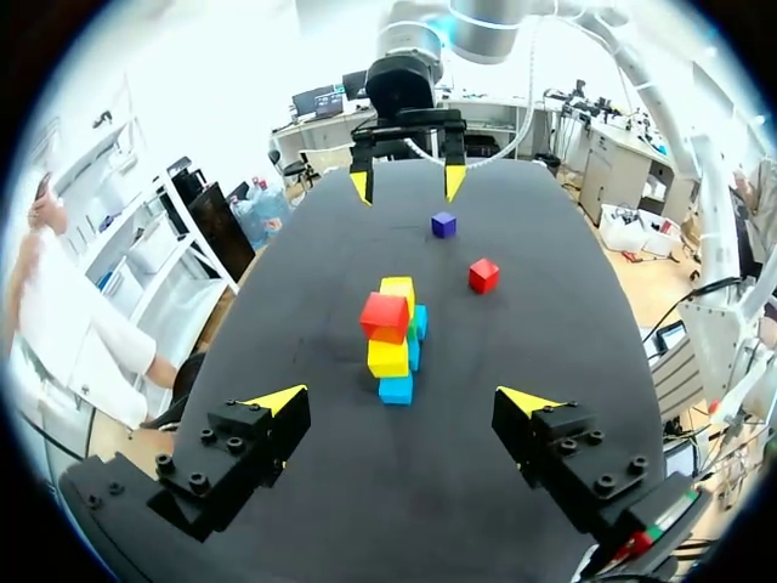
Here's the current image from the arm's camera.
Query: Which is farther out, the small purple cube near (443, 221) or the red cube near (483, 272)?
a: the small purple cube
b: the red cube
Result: a
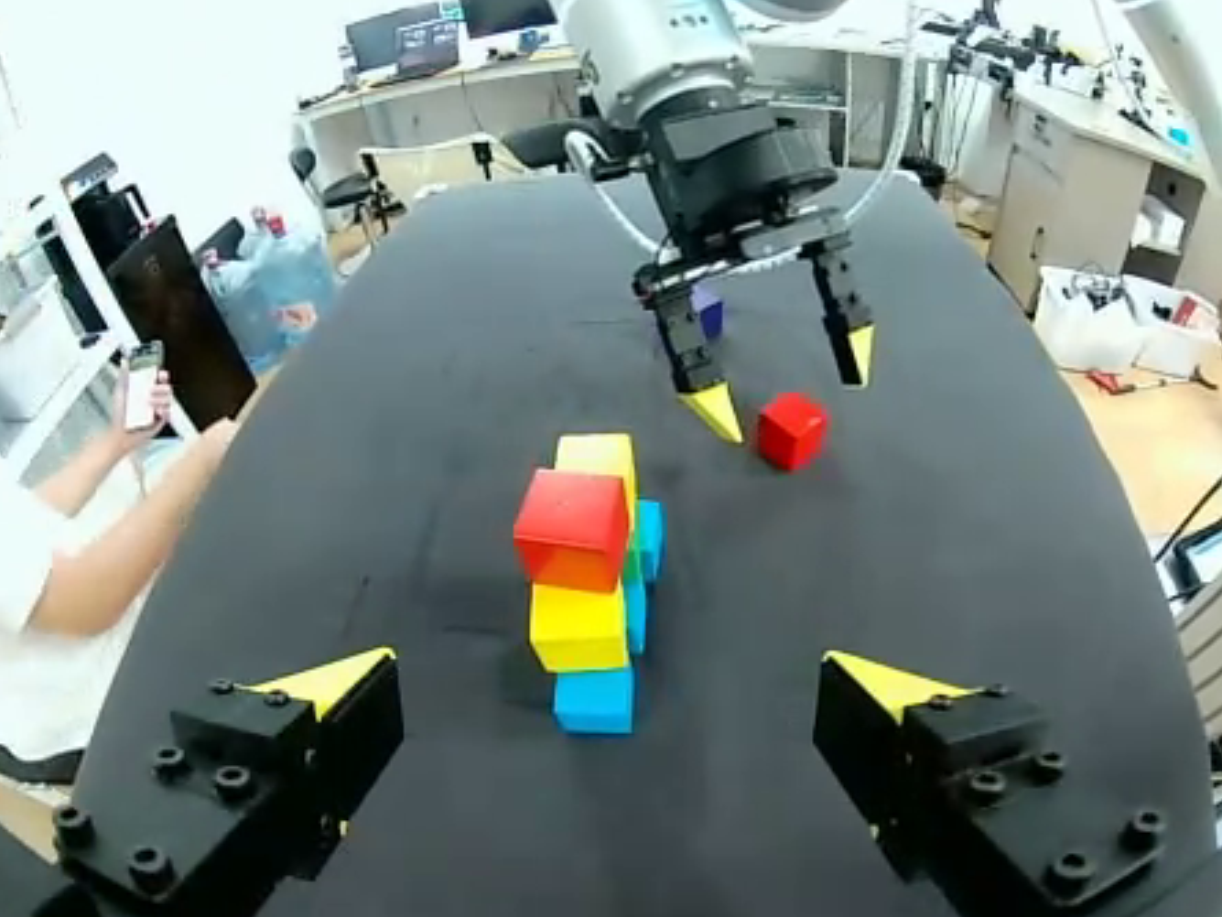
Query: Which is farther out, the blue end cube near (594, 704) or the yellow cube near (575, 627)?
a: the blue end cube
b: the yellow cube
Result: a
